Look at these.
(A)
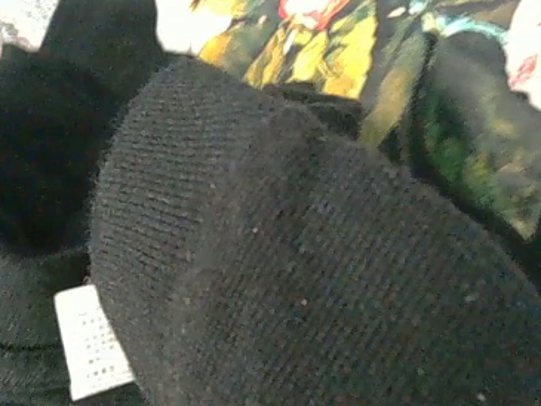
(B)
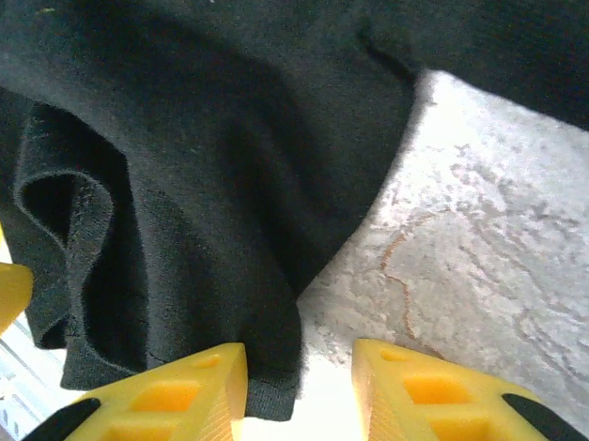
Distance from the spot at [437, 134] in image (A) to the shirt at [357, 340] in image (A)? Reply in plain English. Straight-line distance, the shirt at [357, 340] in image (A) to the spot at [437, 134] in image (A): 96 mm.
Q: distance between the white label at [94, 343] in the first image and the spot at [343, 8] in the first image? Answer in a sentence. The Euclidean distance from the white label at [94, 343] in the first image to the spot at [343, 8] in the first image measures 111 mm.
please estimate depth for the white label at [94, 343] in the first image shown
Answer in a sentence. The white label at [94, 343] in the first image shown has a depth from the camera of 111 mm.
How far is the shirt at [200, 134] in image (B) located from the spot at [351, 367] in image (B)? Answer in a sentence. Taking depth into account, the shirt at [200, 134] in image (B) and the spot at [351, 367] in image (B) are 69 mm apart.
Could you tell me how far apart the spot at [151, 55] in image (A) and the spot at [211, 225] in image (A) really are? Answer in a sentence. In the real scene, the spot at [151, 55] in image (A) and the spot at [211, 225] in image (A) are separated by 158 mm, point to point.
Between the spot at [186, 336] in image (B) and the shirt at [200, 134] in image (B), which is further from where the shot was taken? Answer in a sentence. From the camera's viewpoint, the farther of the shirt at [200, 134] in image (B) and the spot at [186, 336] in image (B) is the spot at [186, 336] in image (B).
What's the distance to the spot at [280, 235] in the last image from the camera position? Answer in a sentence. The image puts the spot at [280, 235] in the last image at a depth of 87 mm.
